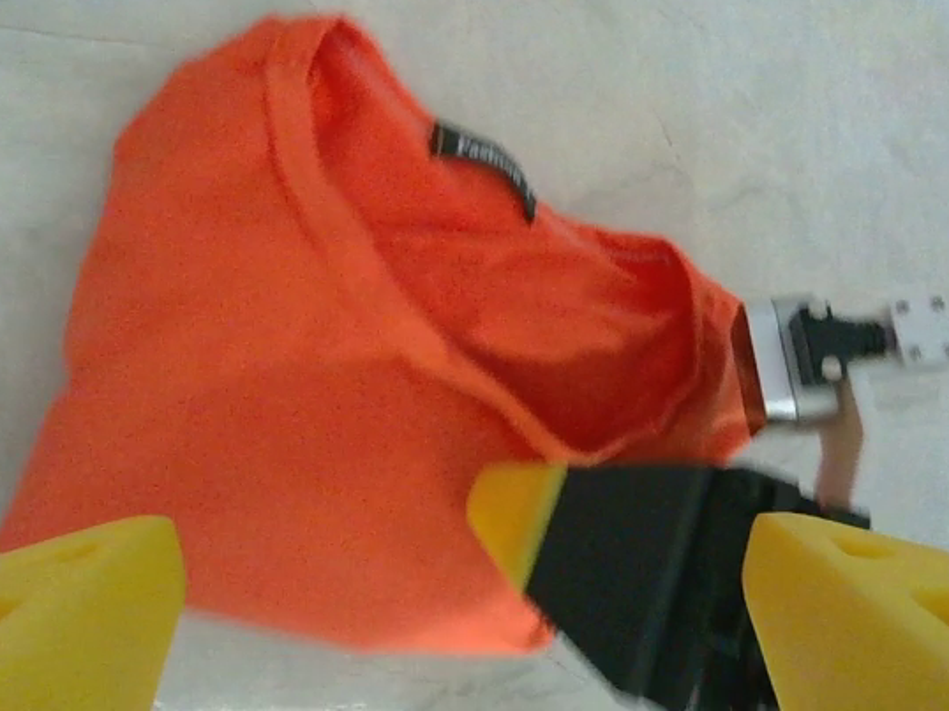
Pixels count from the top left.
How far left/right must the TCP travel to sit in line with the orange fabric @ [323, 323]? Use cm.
left by 4.0cm
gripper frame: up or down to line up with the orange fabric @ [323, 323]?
down
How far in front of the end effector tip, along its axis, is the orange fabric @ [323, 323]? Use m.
0.112m
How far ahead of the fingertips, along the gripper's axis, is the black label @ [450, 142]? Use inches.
6.5in
